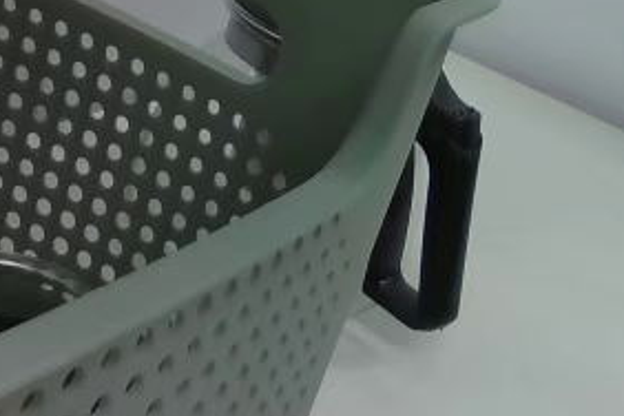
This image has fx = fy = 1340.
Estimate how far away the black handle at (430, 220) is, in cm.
54.8
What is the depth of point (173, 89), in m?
0.424
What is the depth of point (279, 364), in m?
0.329
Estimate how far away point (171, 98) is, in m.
0.425
